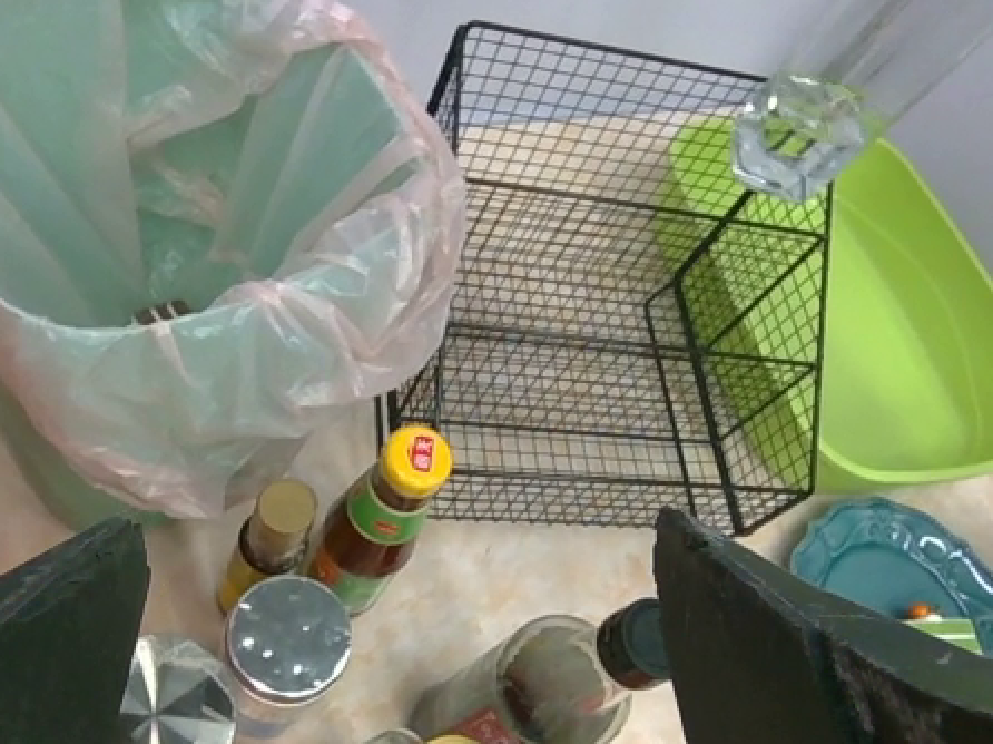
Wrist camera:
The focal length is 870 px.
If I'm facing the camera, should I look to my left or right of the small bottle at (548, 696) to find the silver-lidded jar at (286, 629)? Right.
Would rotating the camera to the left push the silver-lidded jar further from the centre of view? No.
